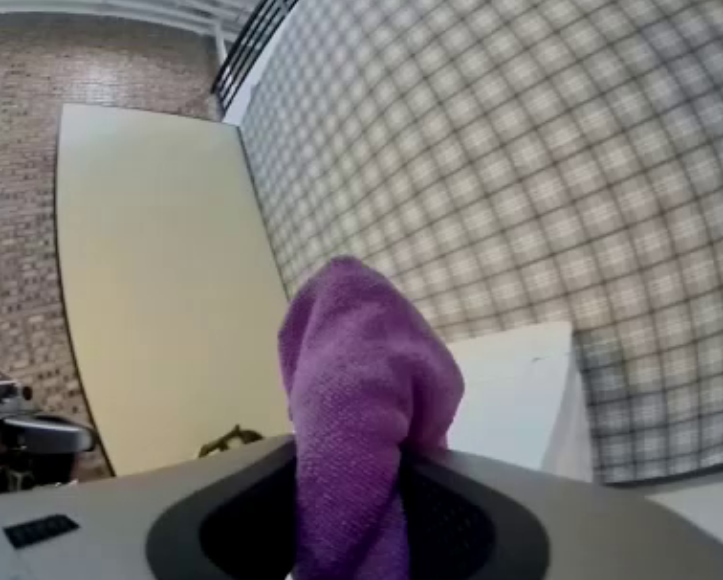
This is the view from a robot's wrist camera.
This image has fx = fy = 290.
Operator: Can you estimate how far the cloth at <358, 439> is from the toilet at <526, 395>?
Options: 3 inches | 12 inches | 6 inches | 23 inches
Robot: 12 inches
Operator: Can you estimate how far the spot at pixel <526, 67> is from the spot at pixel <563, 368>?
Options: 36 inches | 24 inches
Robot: 24 inches
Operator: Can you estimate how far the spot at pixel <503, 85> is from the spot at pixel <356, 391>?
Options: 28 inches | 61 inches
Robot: 28 inches
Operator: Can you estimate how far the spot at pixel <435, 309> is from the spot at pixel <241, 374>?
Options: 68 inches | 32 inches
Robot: 32 inches
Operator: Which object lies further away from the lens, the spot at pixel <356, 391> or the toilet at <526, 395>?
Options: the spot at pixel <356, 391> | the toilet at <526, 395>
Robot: the toilet at <526, 395>
